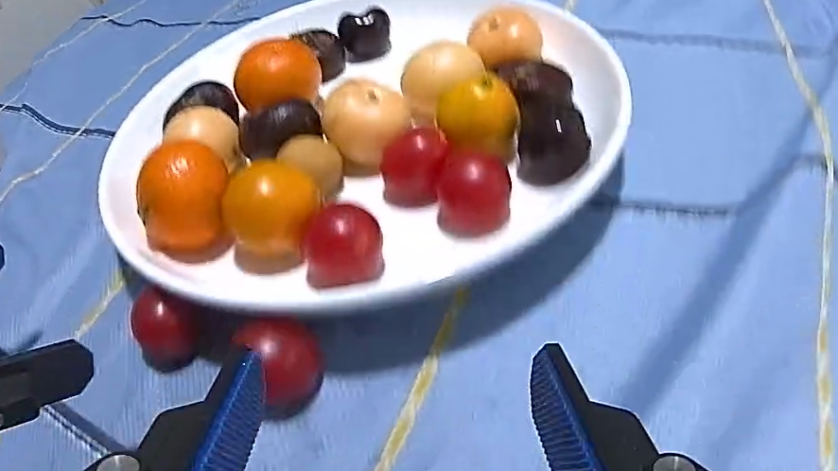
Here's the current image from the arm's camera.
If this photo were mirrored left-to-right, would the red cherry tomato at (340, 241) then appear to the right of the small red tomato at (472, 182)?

Yes

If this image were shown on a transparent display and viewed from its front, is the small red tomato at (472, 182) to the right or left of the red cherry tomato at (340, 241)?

Right

